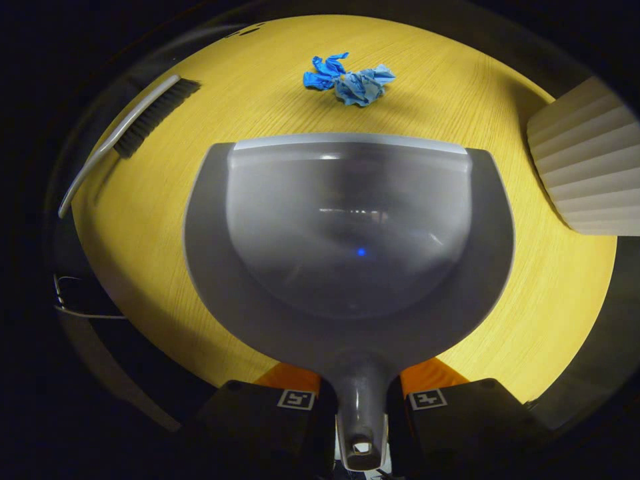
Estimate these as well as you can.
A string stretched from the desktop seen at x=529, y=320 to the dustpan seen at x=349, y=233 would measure 202 millimetres.
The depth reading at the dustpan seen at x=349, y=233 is 132 millimetres.
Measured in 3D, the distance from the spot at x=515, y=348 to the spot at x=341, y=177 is 240 millimetres.
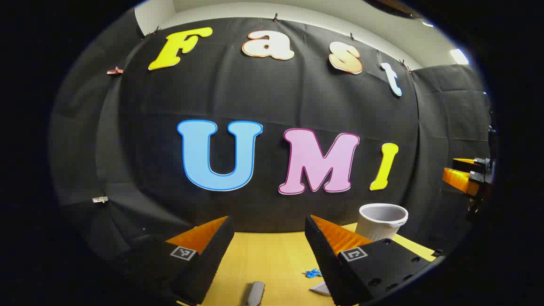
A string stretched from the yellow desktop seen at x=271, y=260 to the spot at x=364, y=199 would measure 568 millimetres.
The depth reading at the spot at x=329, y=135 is 553 millimetres.
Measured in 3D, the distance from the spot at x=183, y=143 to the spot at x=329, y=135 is 558 millimetres.
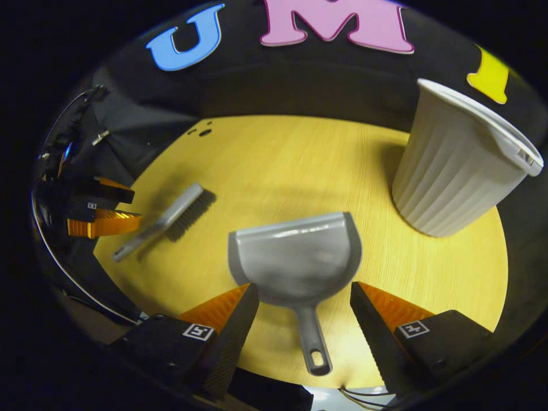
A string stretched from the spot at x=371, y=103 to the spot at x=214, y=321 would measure 562 millimetres.
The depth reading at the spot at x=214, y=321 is 85 millimetres.
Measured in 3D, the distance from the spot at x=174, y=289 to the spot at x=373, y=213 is 410 millimetres.
